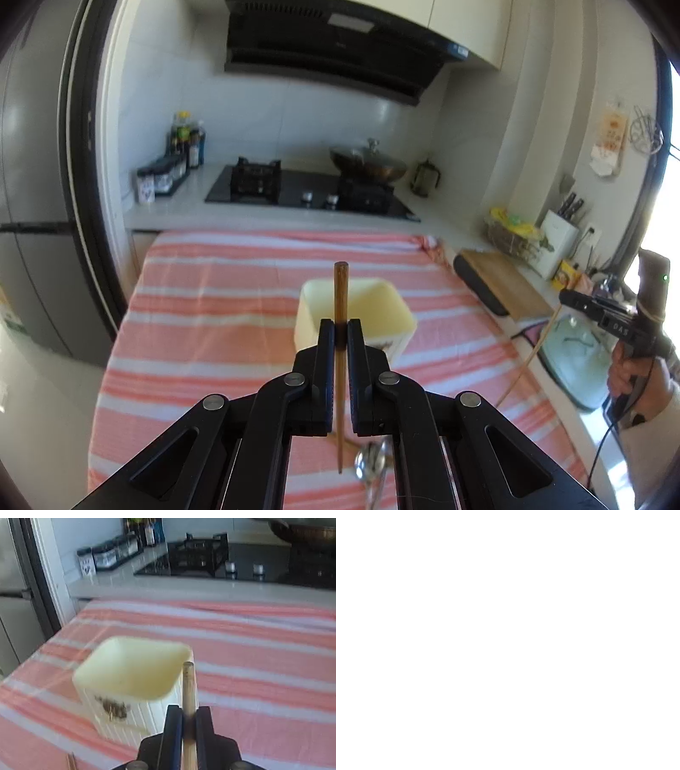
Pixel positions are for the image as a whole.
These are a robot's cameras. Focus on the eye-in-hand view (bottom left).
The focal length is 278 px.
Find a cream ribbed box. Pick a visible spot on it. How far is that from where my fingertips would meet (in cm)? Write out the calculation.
Where the fingertips would meet: at (189, 715), depth: about 12.9 cm
Cream ribbed box: at (138, 684), depth: about 47.1 cm
Forward = object depth - fingertip depth = 47.1 - 12.9 = 34.2 cm
Right of the fingertips: about -8.5 cm
Down from the fingertips: about 4.2 cm
Total distance = sqrt(forward^2 + right^2 + down^2) = sqrt(34.2^2 + (-8.5)^2 + 4.2^2) = 35.5 cm
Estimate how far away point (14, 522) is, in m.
0.78
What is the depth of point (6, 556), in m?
0.94
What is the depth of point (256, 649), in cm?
59.1
